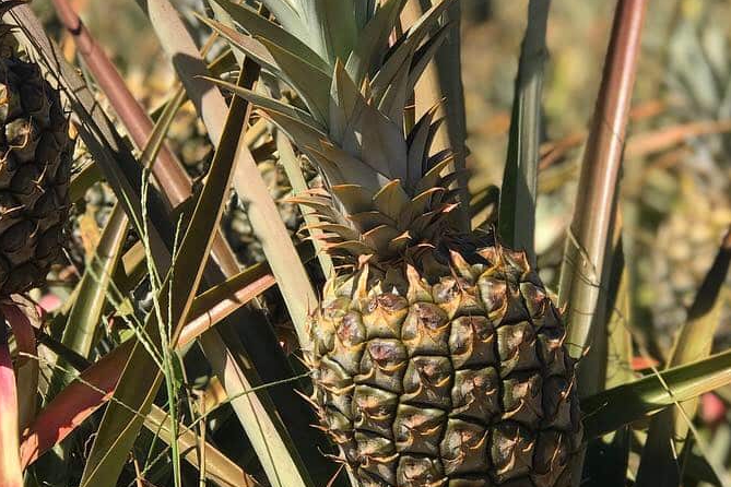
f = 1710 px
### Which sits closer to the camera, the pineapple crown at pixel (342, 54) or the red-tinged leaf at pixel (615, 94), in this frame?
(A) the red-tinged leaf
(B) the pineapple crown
B

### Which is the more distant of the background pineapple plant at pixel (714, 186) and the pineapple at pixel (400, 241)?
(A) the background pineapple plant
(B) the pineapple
A

